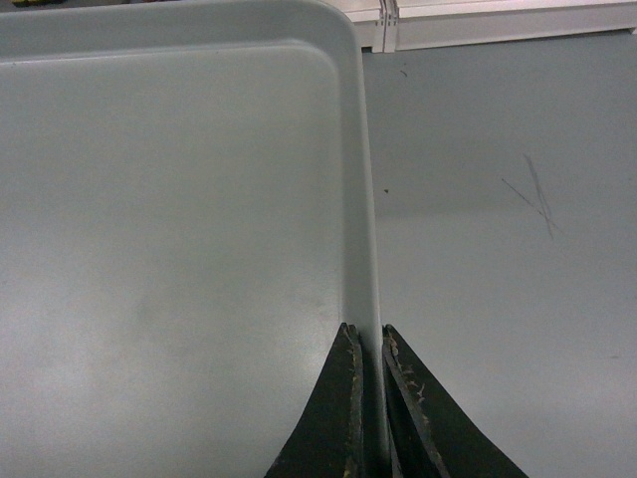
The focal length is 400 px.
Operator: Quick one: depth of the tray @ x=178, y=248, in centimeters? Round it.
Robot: roughly 12cm
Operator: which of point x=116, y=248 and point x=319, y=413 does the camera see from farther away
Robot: point x=116, y=248
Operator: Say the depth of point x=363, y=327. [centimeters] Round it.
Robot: roughly 9cm
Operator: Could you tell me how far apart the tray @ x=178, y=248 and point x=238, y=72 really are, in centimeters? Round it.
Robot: roughly 8cm
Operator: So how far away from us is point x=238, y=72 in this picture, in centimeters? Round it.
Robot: roughly 15cm
